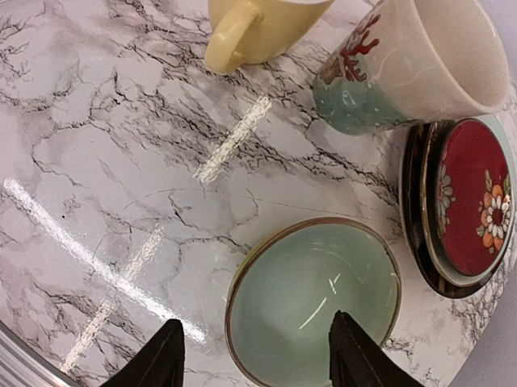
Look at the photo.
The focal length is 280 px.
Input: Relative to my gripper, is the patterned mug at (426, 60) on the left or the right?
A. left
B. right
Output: B.
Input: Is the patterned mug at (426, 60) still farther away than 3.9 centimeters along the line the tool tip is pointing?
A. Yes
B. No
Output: A.
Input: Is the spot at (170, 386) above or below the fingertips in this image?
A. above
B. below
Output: B.
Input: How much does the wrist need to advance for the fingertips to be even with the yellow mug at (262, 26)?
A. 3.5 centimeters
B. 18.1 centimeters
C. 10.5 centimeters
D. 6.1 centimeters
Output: C.
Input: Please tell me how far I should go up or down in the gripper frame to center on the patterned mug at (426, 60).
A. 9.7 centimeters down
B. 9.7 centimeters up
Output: B.
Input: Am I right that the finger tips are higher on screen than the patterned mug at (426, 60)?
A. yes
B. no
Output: B.
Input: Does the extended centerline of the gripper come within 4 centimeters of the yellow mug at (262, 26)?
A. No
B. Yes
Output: A.
